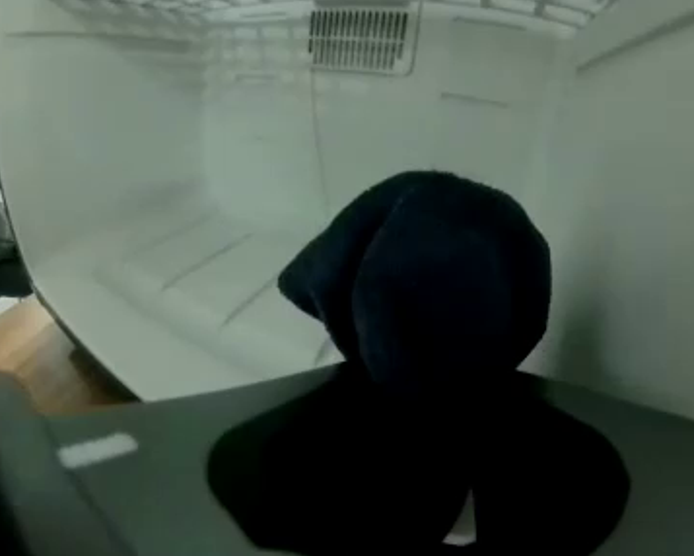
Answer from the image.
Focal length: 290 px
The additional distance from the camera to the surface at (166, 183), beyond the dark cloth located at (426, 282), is 208 mm.
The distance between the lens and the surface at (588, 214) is 99 mm.
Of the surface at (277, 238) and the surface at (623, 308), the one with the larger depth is the surface at (277, 238).
